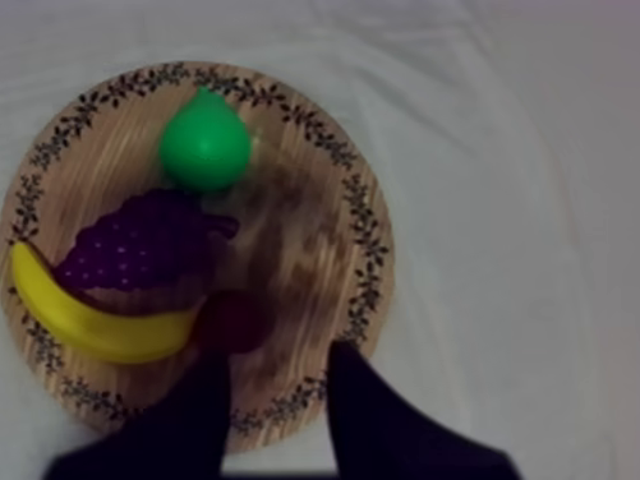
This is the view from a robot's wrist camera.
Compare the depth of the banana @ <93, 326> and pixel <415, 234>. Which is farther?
Pixel <415, 234>.

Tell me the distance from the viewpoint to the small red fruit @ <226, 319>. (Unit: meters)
0.322 meters.

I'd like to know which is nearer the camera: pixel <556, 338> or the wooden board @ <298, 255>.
The wooden board @ <298, 255>.

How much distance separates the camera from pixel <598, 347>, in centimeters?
46.7 centimeters.

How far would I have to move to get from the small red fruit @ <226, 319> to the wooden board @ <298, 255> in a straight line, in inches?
3.4 inches.

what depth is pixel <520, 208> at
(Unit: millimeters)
459 millimeters.

